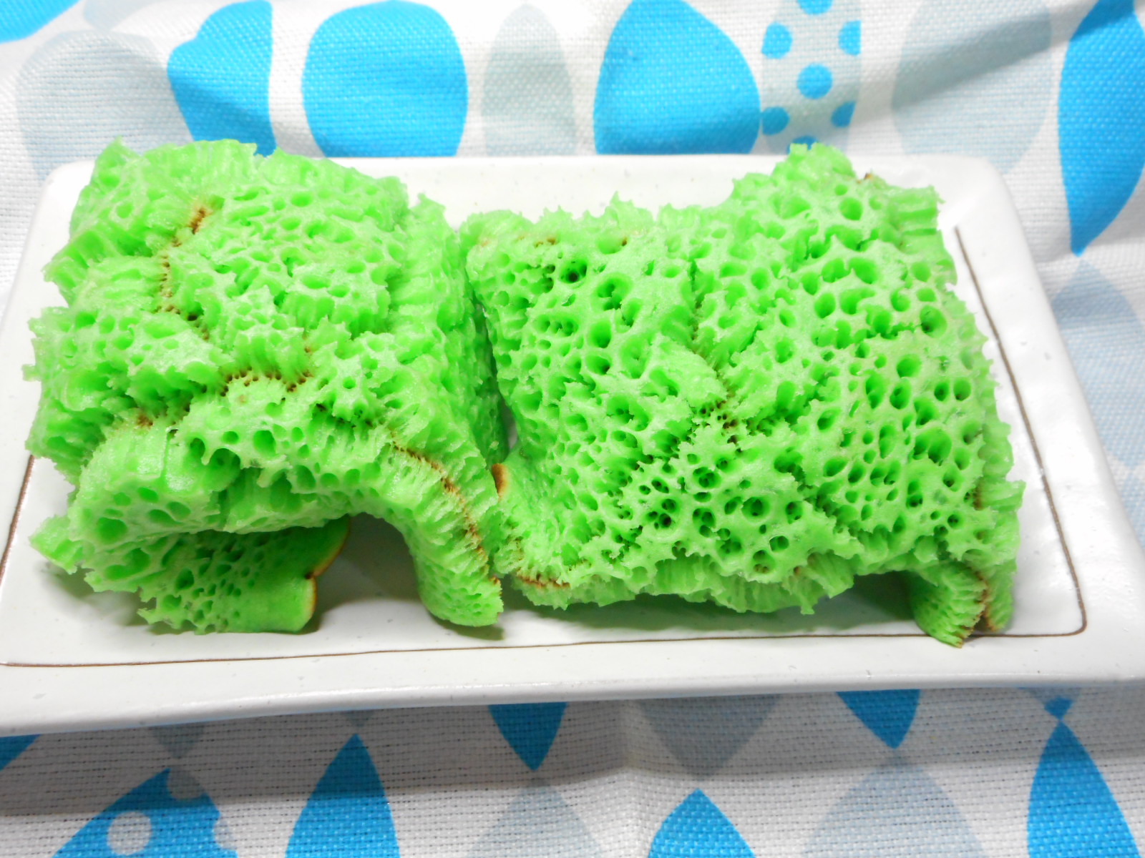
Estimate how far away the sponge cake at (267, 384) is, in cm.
21.6
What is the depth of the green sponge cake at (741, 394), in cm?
22.0
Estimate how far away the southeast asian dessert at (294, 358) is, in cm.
21.6
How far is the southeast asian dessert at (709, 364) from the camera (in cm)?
22.0
